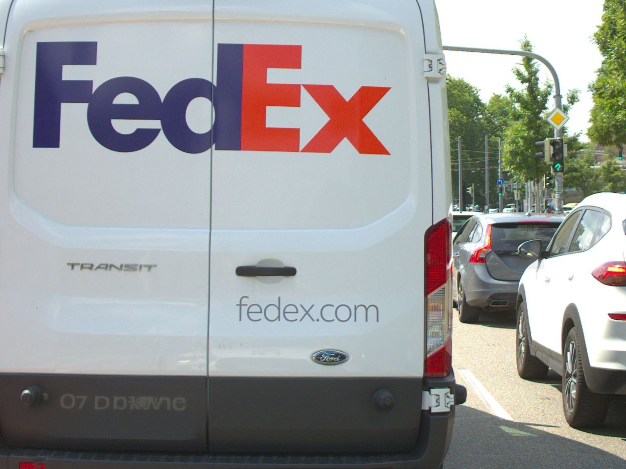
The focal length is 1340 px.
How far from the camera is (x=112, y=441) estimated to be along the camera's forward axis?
17.1 ft

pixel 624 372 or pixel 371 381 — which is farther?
pixel 624 372

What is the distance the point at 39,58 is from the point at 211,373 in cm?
143

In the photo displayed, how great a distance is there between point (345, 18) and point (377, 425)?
1.60 metres

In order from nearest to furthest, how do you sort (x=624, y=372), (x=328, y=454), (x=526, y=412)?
(x=328, y=454), (x=624, y=372), (x=526, y=412)

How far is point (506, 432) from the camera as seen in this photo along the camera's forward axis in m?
9.25

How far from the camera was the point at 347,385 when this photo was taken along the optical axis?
5.24 m

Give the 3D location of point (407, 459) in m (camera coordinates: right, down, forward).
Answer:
(0.37, 0.88, 5.26)

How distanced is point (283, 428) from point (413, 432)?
1.67ft

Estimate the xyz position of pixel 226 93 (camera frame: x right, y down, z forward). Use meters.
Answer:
(-0.34, -0.55, 5.26)

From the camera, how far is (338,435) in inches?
203

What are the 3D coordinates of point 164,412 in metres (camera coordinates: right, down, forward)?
(-0.59, 0.70, 5.33)

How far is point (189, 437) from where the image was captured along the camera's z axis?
5193 mm

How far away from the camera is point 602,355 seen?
878cm

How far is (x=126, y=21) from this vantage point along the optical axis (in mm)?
5337

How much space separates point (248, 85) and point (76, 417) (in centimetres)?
147

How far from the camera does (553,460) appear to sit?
8.27 meters

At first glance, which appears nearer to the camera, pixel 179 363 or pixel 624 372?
pixel 179 363

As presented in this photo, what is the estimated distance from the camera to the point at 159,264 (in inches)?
208

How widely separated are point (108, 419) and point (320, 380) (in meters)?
0.85

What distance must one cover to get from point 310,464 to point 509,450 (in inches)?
144

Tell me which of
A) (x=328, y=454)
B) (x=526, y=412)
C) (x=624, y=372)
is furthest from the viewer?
(x=526, y=412)

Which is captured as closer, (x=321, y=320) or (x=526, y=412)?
(x=321, y=320)
